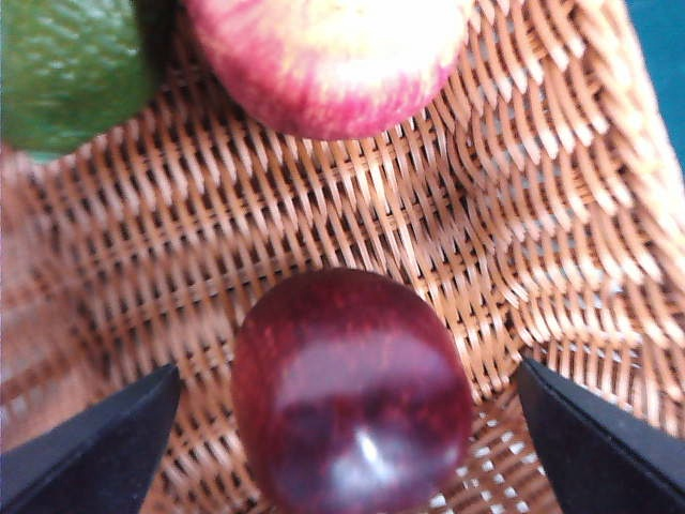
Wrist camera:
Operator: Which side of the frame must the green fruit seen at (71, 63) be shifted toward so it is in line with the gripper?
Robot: Right
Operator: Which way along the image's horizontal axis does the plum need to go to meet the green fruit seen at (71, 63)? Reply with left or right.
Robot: Left
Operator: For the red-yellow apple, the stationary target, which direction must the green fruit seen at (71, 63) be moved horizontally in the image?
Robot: Right
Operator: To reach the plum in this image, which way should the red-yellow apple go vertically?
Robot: Down
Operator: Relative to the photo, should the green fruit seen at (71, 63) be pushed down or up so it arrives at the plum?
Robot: Down
